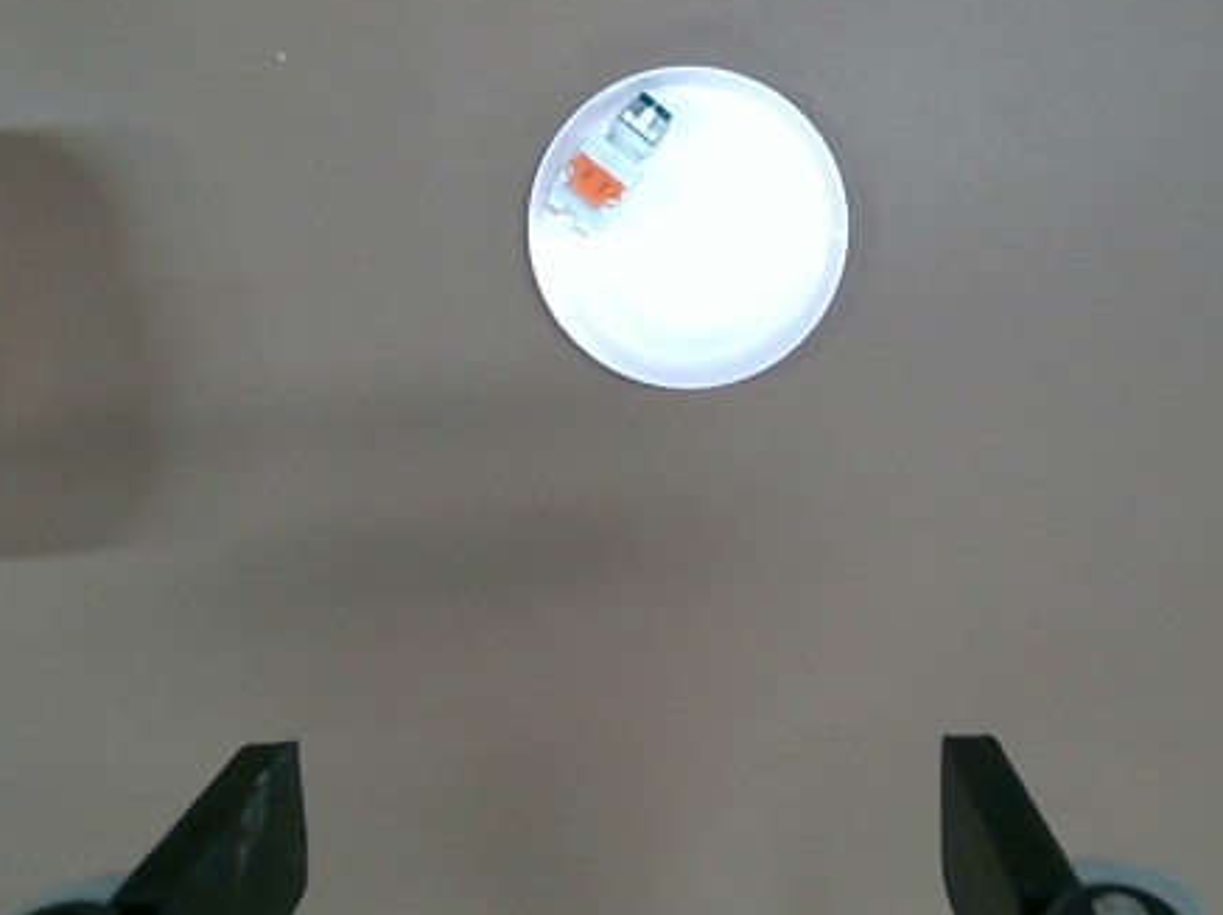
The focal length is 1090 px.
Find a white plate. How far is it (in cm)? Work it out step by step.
Position in the image: (709, 275)
Edges: (688, 68), (688, 387)
Size in the image = 387 - 68 = 319 px
Physical size ≈ 18.4 cm
Depth = focal length · physical size / size in the image = 1090 · 18.4 / 319 = 62.9 cm
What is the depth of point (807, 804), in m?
0.685
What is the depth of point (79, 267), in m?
0.644
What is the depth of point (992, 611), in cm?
66.9
